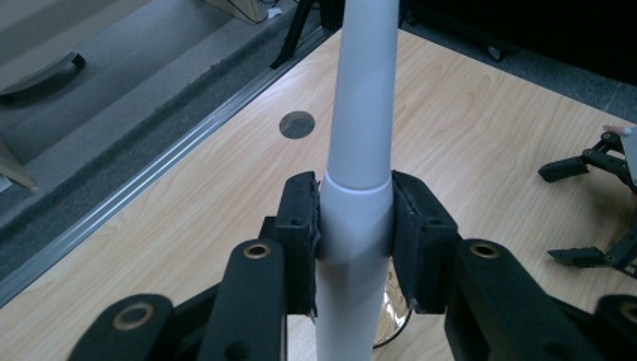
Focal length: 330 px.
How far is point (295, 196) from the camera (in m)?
0.09
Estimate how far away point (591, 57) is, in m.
1.03
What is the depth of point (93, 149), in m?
1.25
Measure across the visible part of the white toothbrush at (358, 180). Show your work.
True span ~ 1.9 cm
Edges: (324, 178), (391, 182)
Span in the image = sqrt((391 - 324)**2 + (182 - 178)**2) = 67 px
